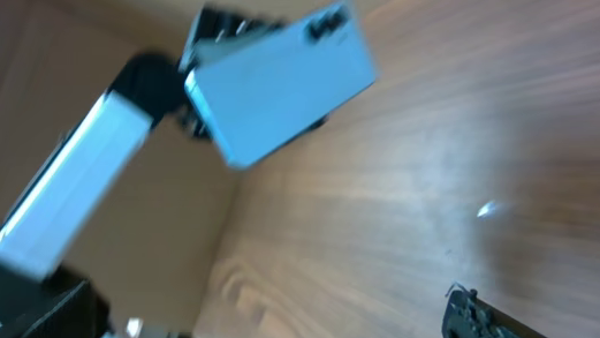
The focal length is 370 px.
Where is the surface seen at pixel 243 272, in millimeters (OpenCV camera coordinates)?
(-129, 235, 838)

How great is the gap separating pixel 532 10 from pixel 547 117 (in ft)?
0.471

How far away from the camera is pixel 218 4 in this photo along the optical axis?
86.4cm

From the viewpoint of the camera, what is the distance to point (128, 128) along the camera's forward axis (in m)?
0.349

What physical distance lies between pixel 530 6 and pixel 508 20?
0.025 meters

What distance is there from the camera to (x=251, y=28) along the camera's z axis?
311 mm

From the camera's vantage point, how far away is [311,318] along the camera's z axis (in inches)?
23.45

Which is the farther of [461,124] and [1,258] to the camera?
[461,124]

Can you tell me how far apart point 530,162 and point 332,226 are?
31.1cm

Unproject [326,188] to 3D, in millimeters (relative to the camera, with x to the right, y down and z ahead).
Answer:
(46, 35, 681)

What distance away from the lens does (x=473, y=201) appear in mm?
434

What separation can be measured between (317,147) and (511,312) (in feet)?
1.500

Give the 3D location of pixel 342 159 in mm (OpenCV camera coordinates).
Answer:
(74, -16, 671)

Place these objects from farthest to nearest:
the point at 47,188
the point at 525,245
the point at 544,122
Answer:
the point at 544,122, the point at 525,245, the point at 47,188

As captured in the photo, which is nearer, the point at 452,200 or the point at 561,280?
the point at 561,280

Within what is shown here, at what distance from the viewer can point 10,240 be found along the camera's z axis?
0.306 metres

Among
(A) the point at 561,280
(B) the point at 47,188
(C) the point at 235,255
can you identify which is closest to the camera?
(B) the point at 47,188

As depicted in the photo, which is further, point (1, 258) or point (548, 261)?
point (548, 261)

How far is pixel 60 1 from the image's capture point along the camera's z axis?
801 millimetres

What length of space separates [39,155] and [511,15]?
0.913 meters

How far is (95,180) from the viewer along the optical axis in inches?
13.32

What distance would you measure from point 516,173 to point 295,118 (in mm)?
270

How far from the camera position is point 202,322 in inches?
36.96
